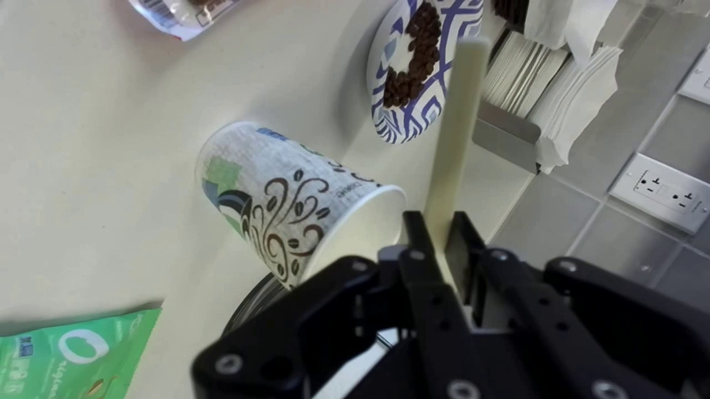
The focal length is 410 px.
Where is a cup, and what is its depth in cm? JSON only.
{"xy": [314, 214], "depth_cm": 20.0}
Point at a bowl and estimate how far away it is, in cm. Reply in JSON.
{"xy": [402, 121], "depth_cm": 38.4}
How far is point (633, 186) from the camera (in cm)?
57.3
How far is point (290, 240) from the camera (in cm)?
20.2
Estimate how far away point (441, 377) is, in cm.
7.1
